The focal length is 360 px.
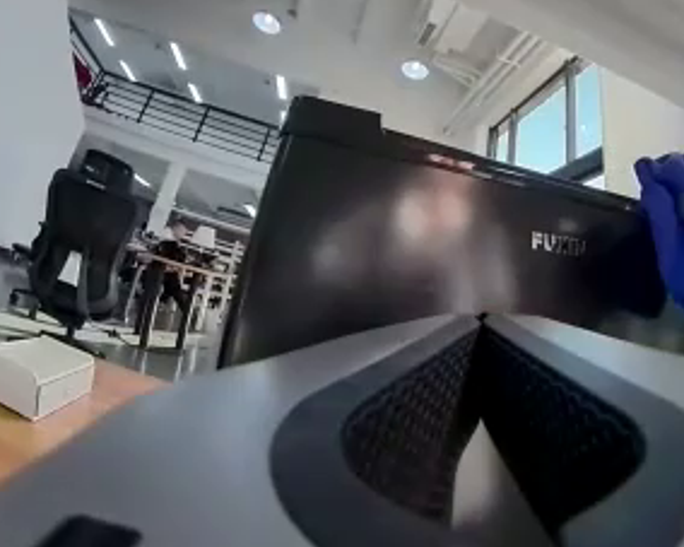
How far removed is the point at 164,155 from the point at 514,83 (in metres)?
5.966

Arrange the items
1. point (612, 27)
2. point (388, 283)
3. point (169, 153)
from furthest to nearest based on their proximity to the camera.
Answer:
point (169, 153), point (612, 27), point (388, 283)

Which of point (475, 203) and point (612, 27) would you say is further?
point (612, 27)

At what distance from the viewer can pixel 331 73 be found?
5.486m

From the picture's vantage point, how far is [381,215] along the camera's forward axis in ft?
0.786

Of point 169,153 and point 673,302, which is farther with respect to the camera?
point 169,153

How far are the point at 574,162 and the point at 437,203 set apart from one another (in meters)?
4.611

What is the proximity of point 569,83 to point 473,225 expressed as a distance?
5.220 meters

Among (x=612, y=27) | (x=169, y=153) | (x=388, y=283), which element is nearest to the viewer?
(x=388, y=283)

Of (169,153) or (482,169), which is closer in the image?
(482,169)

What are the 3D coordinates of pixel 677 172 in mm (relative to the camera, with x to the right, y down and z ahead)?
(289, -68, 222)

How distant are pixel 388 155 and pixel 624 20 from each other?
245.5 cm

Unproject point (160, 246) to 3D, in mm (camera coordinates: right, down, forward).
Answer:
(-1540, -150, 3252)

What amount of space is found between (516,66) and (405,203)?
5.981m

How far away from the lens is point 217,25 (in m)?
5.152

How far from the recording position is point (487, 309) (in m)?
0.239

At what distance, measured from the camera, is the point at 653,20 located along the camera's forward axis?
1295 mm

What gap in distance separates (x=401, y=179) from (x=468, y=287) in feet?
0.282

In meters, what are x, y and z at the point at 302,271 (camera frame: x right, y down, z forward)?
(-0.024, -0.001, 0.236)

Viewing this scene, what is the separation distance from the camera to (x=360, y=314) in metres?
0.236

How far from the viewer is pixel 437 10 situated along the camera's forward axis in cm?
422.1

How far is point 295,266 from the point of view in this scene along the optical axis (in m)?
0.236

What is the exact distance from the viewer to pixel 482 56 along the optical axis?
5066mm
